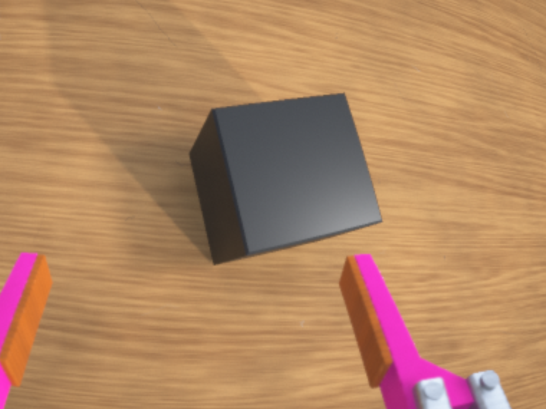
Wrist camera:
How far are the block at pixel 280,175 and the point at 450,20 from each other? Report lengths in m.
approx. 0.247 m
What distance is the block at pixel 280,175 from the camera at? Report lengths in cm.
approx. 17.7 cm
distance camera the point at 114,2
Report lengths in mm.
approx. 234 mm
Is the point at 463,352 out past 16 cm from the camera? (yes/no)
yes
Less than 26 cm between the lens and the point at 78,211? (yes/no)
yes
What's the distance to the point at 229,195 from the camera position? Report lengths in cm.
approx. 17.4 cm
